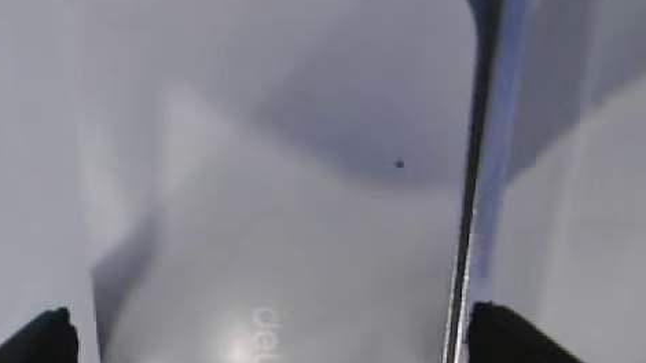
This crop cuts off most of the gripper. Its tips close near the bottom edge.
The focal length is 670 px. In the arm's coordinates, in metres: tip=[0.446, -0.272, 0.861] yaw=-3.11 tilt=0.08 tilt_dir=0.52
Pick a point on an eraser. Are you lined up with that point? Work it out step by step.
Eraser: at (279, 248)
Going straight down, the gripper lands at: (269, 345)
Gap right in the picture ≈ 0.002 m
Gap up in the picture ≈ 0.019 m
Picture right, in the arm's axes = (cos(yaw), sin(yaw)) = (cos(-3.11), sin(-3.11)) = (-1.000, -0.032)
Picture up, in the arm's axes = (-sin(yaw), cos(yaw)) = (0.032, -1.000)
Move = gap right * picture right + gap up * picture up = 0.002 * (-1.000, -0.032) + 0.019 * (0.032, -1.000) = (-0.001, -0.019) m
Goal = tip + move = (0.446, -0.272) + (-0.001, -0.019) = (0.445, -0.291) m
Length of the move = sqrt((-0.001)^2 + (-0.019)^2) = 0.019 m
Lined up (within 0.02 m)? 0.019 < 0.02, so yes
